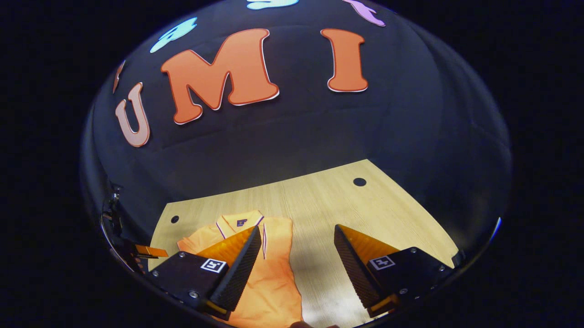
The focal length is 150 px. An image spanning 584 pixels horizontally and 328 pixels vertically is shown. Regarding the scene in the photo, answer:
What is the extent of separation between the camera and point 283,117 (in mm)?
434

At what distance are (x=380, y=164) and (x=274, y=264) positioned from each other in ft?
2.199

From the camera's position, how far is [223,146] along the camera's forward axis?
458mm

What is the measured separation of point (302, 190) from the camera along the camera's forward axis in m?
0.547

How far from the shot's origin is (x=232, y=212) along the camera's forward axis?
0.489 meters

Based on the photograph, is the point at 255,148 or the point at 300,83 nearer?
the point at 300,83

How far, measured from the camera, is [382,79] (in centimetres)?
37.4

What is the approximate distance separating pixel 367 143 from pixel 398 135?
18.4cm

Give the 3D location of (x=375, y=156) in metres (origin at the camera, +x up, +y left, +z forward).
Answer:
(0.063, -0.404, 0.634)

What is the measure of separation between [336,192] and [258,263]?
1.216 feet

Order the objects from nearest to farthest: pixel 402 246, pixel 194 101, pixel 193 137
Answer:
pixel 402 246, pixel 194 101, pixel 193 137

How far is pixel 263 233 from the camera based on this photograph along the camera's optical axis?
1.279 feet

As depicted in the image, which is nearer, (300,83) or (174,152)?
(300,83)

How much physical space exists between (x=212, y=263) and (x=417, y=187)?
3.363ft

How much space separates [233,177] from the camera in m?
0.554

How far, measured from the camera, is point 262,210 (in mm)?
488

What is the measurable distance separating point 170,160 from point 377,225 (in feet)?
2.538

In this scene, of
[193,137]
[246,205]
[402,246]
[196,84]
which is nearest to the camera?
[402,246]

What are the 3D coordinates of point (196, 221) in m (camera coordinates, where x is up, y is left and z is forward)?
(-0.242, 0.384, 0.456)

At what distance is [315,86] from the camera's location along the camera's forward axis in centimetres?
37.9

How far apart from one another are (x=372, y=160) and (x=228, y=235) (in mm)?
712

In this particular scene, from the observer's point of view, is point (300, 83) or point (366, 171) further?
point (366, 171)

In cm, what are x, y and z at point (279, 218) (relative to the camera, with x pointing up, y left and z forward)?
(-18.1, 4.1, 43.1)
